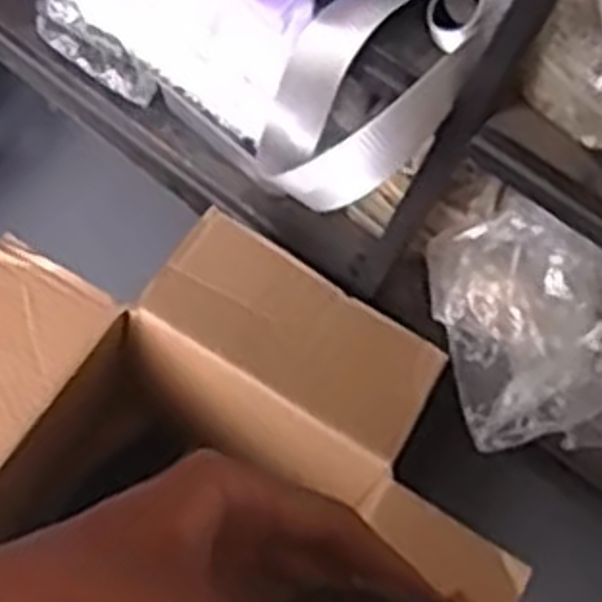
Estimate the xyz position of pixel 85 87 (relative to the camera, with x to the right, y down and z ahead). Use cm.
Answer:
(-18.1, -18.0, 96.8)

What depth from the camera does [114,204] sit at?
157.7 cm

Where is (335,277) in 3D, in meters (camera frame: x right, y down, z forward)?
(0.027, -0.019, 0.950)

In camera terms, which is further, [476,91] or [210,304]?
[210,304]

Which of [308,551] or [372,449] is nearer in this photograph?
[308,551]

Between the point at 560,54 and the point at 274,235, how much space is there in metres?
0.36

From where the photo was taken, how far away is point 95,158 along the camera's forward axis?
153.9 centimetres

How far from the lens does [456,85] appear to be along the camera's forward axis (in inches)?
26.66

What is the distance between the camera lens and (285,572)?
38.7 cm

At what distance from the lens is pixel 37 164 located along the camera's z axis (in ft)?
5.03

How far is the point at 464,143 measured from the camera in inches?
28.12

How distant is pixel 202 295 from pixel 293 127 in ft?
0.58

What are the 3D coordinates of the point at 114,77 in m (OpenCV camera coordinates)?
(-0.154, -0.185, 0.956)

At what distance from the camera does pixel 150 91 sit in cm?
96.1

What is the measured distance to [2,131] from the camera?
4.876ft

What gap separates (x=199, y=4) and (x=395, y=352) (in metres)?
0.31

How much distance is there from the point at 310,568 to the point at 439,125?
1.226 feet

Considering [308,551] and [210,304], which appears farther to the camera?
[210,304]

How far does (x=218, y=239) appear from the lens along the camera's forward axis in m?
0.90

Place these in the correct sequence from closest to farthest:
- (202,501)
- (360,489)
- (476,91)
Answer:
1. (202,501)
2. (476,91)
3. (360,489)

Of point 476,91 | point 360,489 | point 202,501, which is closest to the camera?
point 202,501

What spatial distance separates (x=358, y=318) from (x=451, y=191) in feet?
0.44

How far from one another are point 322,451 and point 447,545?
0.11 m
